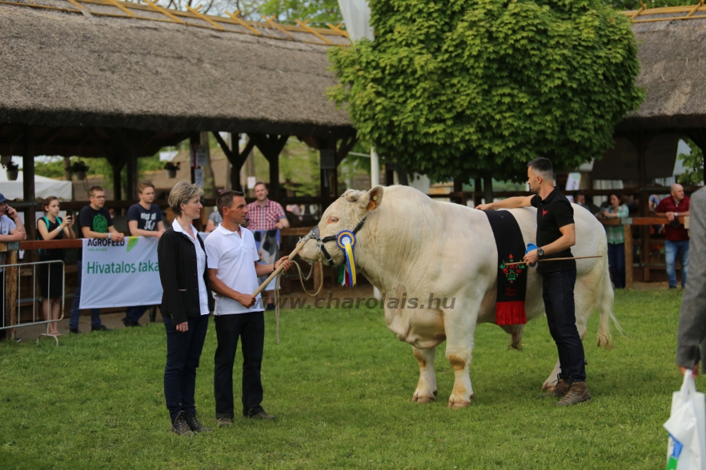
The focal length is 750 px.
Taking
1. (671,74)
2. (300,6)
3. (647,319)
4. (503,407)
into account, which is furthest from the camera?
(300,6)

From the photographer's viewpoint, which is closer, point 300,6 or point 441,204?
point 441,204

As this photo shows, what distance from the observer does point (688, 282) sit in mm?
3773

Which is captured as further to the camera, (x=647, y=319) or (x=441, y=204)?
(x=647, y=319)

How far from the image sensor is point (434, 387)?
6.88 metres

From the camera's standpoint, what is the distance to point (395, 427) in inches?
234

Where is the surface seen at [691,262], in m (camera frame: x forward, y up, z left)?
(3.75, -0.14, -1.70)

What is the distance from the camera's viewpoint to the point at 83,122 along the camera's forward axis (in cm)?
1260

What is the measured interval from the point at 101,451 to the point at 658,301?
9704 mm

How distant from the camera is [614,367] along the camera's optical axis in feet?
25.8

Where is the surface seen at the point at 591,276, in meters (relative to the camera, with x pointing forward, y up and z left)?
(7.16, -0.39, -2.29)

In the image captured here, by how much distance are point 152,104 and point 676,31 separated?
1159cm

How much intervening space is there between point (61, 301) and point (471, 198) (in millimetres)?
10054

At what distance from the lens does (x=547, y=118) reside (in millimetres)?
12922

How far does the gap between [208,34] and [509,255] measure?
11980mm

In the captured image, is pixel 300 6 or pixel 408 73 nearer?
pixel 408 73

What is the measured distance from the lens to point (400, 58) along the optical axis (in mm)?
13383

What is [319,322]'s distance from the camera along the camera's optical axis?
1148cm

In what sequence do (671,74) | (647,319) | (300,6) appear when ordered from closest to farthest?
(647,319) < (671,74) < (300,6)

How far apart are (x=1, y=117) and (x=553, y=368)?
916cm

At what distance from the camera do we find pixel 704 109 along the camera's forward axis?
1458cm

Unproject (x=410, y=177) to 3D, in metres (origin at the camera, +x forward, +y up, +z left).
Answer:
(15.23, 1.18, -1.18)

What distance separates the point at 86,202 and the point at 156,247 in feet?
11.5
